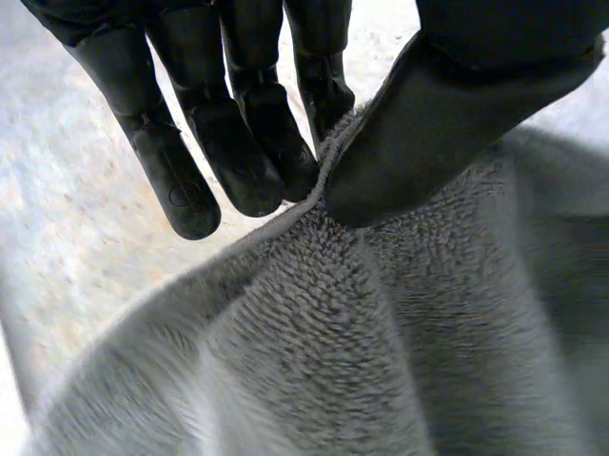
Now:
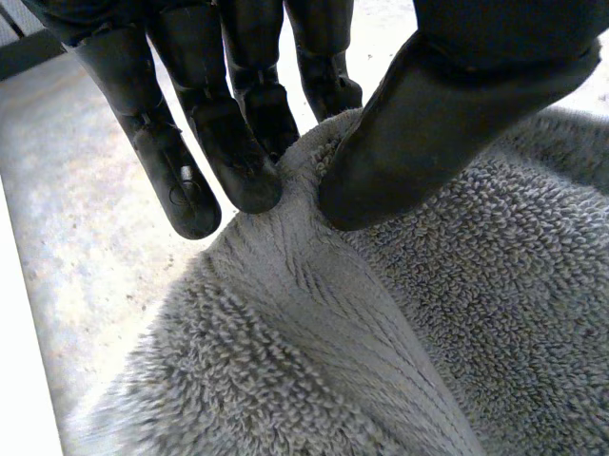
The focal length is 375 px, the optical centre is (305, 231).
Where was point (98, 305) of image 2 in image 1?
[35, 202]
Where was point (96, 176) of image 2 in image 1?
[33, 66]
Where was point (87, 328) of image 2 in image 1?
[23, 223]
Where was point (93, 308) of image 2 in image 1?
[30, 204]
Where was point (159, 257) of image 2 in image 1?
[98, 161]
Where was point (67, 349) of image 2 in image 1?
[3, 240]
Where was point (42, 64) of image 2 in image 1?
out of view
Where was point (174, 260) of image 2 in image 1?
[113, 166]
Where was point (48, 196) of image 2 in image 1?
out of view
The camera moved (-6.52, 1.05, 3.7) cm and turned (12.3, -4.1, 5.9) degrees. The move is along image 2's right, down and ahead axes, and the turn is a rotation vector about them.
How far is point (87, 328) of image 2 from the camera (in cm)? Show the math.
Match in image 1: (23, 223)
Lens distortion: small
Without the rotation = (23, 223) rotated by (-12.3, 4.1, -5.9) degrees = (61, 330)
Shift in x = 61 - 87 = -26 px
Pixels from centre = 61 - 305 = -244 px
Depth = (focal length * move right - pixels from centre * move ahead) / shift = (375 * (-6.52) - (-244) * 3.7) / (-26) = (-2445 - (-902.8)) / (-26) = -1542.2 / (-26) = 59.3 cm
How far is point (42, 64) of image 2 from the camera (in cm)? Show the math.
Match in image 1: out of view, so can't triangulate
Estimated depth ~ 106.9 cm
